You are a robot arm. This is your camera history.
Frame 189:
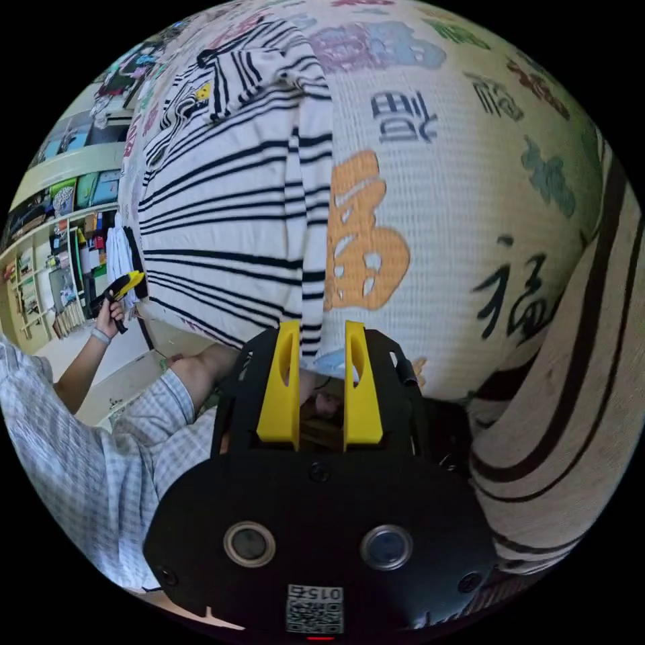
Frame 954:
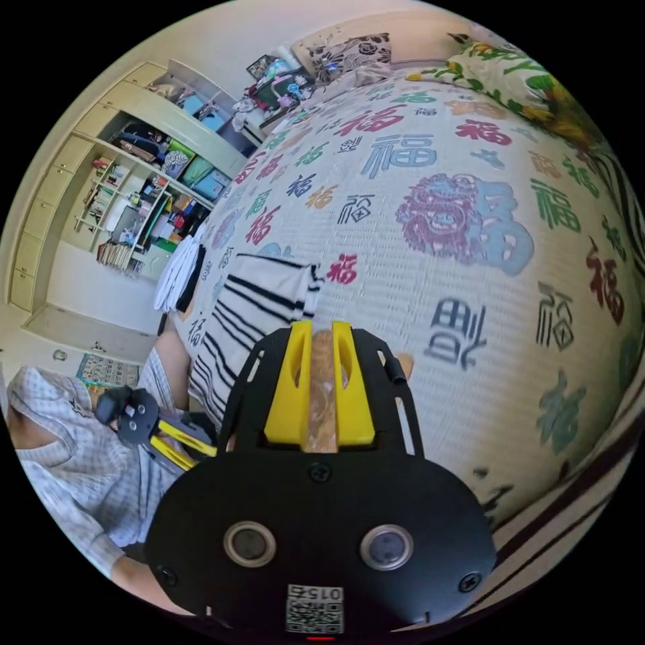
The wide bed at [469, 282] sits 0.168 m from the camera.
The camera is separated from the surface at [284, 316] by 0.283 m.
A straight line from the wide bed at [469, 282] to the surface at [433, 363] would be 0.100 m long.
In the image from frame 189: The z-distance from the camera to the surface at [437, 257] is 0.160 m.
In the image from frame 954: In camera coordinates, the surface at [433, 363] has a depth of 0.175 m.
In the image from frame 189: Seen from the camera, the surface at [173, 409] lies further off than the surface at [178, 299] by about 0.064 m.
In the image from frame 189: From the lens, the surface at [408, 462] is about 0.046 m away.
